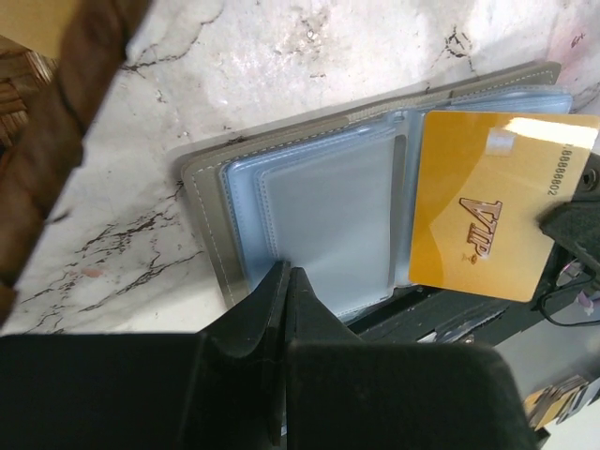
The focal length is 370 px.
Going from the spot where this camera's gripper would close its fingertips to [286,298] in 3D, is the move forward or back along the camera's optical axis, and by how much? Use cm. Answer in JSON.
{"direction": "back", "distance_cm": 4.3}

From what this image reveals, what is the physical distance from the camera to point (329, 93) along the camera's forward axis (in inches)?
4.92

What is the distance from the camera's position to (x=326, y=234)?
0.148 m

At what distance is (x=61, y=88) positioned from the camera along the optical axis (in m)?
0.089

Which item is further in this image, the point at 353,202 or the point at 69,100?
the point at 353,202

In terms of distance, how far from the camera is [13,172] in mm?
95

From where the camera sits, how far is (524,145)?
12.7 centimetres

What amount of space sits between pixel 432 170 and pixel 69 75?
0.397 ft

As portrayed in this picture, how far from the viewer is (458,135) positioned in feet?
0.434

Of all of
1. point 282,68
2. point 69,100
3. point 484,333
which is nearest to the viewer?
point 69,100

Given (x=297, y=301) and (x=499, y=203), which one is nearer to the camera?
(x=297, y=301)

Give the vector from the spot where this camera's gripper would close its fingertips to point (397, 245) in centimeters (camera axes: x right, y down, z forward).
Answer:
(5.0, -1.2, 1.7)

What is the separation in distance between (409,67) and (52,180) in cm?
12.2

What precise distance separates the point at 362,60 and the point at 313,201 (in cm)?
5.1

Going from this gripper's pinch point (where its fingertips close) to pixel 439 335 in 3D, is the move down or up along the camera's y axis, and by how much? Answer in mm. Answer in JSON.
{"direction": "down", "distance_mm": 60}

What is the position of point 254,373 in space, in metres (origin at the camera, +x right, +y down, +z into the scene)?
(-0.007, 0.021, 0.053)

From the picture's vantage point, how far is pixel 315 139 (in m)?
0.125

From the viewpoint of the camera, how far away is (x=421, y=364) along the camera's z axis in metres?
0.031

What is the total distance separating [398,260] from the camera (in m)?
0.173

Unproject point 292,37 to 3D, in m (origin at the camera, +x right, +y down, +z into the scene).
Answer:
(-0.003, -0.058, 0.110)

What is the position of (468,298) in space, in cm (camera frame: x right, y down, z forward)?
(11.8, 4.9, 25.9)

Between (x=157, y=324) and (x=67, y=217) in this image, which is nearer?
(x=67, y=217)

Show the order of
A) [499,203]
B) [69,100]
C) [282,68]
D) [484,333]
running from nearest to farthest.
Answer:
[69,100] < [282,68] < [499,203] < [484,333]

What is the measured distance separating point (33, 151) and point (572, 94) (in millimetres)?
226

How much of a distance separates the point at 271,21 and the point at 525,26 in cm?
10.7

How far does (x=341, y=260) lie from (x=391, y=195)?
0.035 metres

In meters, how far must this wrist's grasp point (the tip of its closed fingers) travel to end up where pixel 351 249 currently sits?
0.030
